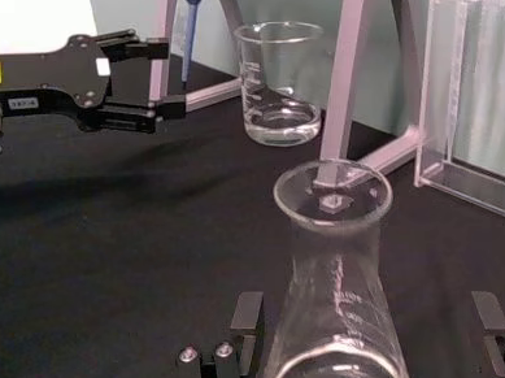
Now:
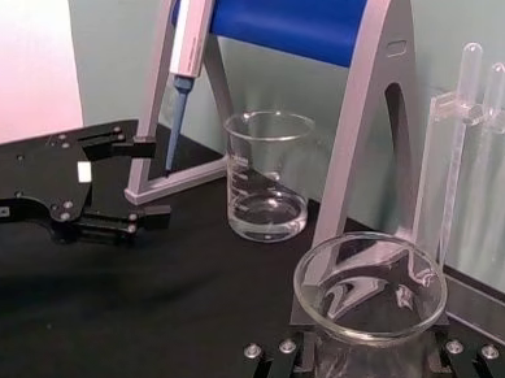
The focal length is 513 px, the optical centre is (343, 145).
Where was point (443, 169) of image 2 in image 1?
[447, 55]
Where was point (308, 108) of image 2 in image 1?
[316, 19]
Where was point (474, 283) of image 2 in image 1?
[481, 170]
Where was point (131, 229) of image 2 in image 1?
[150, 114]
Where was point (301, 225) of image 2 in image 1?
[315, 131]
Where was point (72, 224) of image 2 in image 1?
[95, 110]
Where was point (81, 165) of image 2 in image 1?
[99, 61]
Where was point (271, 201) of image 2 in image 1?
[286, 111]
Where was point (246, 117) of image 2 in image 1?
[256, 29]
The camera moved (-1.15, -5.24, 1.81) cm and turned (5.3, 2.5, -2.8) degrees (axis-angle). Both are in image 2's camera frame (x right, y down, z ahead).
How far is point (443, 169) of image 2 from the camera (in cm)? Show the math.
Same point in image 1: (447, 55)
Lens distortion: small
Corrected for the turn = (447, 55) rotated by (-5.3, -2.5, 2.8) degrees = (426, 108)
Shift in y = 108 - 169 = -61 px
Pixels from centre = 108 - 145 = -37 px
Depth = (focal length * move down - pixels from centre * move ahead) / shift = (513 * (-5.24) - (-37) * 1.81) / (-61) = (-2688.12 - (-66.97)) / (-61) = -2621.15 / (-61) = 43.0 cm
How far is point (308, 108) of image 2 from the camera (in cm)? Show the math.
Same point in image 1: (316, 19)
Lens distortion: small
Corrected for the turn = (316, 19) rotated by (-5.3, -2.5, 2.8) degrees = (299, 66)
Shift in y = 66 - 108 = -42 px
Pixels from centre = 66 - 145 = -79 px
Depth = (focal length * move down - pixels from centre * move ahead) / shift = (513 * (-5.24) - (-79) * 1.81) / (-42) = (-2688.12 - (-142.99)) / (-42) = -2545.13 / (-42) = 60.6 cm
